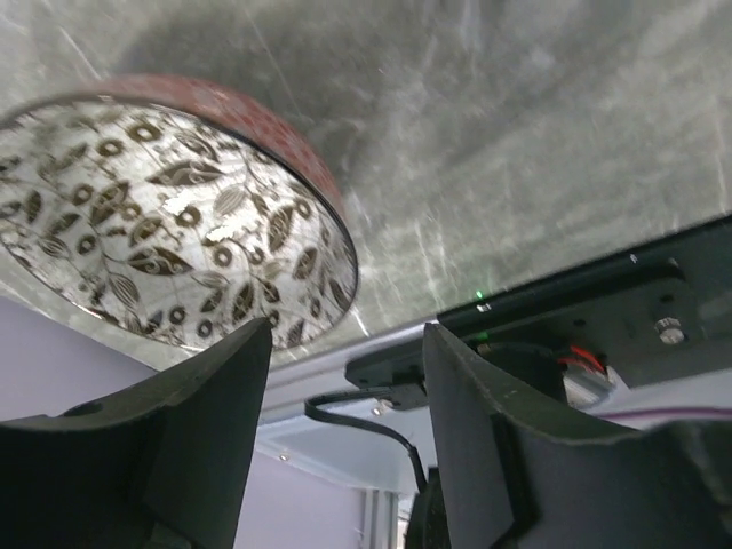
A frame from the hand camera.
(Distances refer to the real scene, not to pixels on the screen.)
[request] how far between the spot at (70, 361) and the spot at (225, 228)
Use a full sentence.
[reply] The distance from the spot at (70, 361) to the spot at (225, 228) is 0.243m.
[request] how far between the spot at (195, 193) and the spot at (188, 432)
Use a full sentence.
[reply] The distance from the spot at (195, 193) to the spot at (188, 432) is 0.126m.
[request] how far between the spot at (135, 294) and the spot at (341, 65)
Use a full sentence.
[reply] The distance from the spot at (135, 294) to the spot at (341, 65) is 0.121m.
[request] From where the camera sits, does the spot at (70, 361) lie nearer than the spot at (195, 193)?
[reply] nope
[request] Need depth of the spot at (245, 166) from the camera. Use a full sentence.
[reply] Seen from the camera, the spot at (245, 166) lies at a depth of 0.175m.
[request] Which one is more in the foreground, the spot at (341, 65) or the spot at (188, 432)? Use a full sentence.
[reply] Between the spot at (188, 432) and the spot at (341, 65), the nearer to the camera turns out to be the spot at (188, 432).
